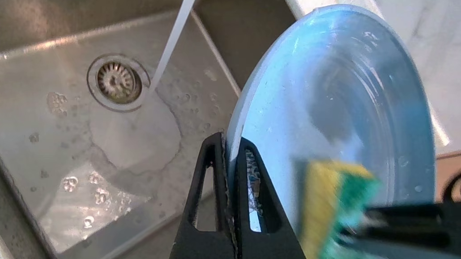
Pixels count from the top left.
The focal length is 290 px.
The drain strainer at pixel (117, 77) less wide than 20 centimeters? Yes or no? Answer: Yes
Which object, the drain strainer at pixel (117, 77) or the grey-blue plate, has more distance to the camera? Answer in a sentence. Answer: The drain strainer is further.
